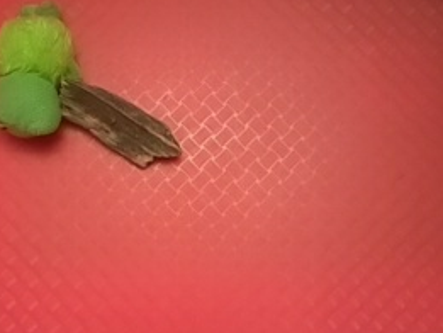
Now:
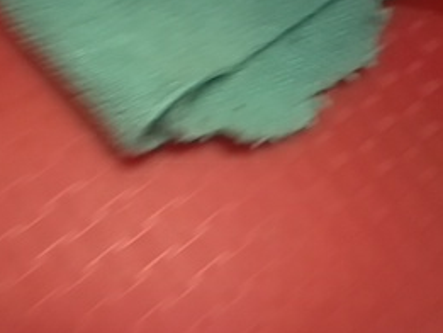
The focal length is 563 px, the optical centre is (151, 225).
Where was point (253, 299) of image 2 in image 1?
[293, 6]
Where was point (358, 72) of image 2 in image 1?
out of view
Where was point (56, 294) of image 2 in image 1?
[213, 11]
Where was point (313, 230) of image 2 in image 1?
out of view
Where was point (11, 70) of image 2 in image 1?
out of view
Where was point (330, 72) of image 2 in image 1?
out of view
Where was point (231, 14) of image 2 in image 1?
out of view
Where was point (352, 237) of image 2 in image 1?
out of view
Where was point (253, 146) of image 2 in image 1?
out of view
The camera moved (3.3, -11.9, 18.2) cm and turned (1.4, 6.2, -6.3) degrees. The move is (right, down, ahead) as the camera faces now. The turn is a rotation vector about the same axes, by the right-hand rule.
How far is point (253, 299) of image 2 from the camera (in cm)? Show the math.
In image 1: (293, 6)
Lens distortion: small
Without the rotation = (293, 6) rotated by (-1.4, -6.2, 6.3) degrees = (250, 40)
Parallax in y = 40 − 299 = -259 px
Pixels from centre = 40 − 225 = -185 px
Depth = (focal length × move down − pixels from centre × move ahead) ÷ parallax = (563 × (-11.9) − (-185) × 18.2) ÷ (-259) = (-6699.7 − (-3367)) ÷ (-259) = -3332.7 ÷ (-259) = 12.9 cm
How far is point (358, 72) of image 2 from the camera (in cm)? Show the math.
In image 1: out of view, so can't triangulate
Estimated depth ≈ 13.5 cm
